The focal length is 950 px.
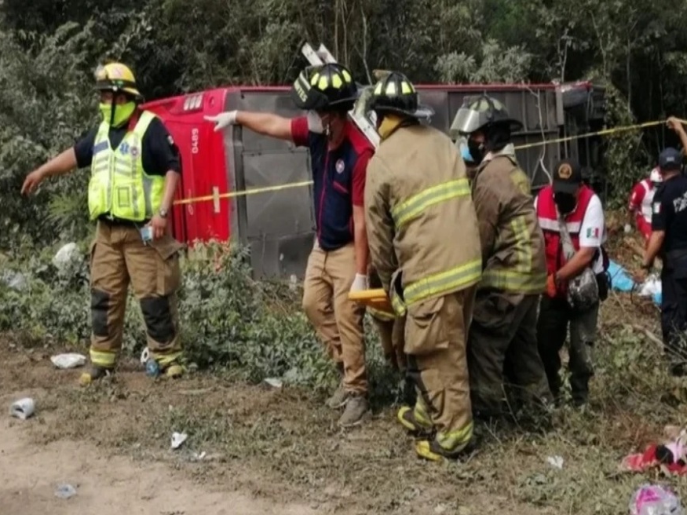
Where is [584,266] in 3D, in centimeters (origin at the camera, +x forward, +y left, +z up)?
(505, -128, -5)

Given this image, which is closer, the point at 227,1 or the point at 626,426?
the point at 626,426

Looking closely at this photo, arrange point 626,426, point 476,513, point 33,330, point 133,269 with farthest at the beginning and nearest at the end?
1. point 33,330
2. point 133,269
3. point 626,426
4. point 476,513

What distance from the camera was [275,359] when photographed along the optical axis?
5.94m

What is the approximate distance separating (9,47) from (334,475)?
367 inches

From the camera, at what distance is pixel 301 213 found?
30.1 feet

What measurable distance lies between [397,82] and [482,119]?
0.52 meters

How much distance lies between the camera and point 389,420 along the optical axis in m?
5.03

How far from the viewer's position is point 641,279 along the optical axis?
32.9 feet

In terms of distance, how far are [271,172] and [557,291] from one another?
4384 mm

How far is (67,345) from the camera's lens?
6.87m

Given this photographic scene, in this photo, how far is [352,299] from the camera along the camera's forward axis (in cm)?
475

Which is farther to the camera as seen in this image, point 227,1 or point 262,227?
point 227,1

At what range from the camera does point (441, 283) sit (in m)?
4.22

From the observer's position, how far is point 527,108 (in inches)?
480

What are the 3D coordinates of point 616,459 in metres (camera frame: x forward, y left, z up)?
(4.34, -1.24, -0.92)

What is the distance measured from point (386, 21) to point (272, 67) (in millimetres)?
1980

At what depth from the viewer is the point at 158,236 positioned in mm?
5575

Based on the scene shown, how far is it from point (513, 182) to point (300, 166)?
4.84m

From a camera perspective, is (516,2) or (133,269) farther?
(516,2)

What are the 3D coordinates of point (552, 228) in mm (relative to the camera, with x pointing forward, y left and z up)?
(5169, -1133, 156)

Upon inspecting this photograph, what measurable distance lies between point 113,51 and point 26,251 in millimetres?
5304

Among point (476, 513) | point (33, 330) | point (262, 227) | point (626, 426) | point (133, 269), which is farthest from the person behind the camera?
point (262, 227)
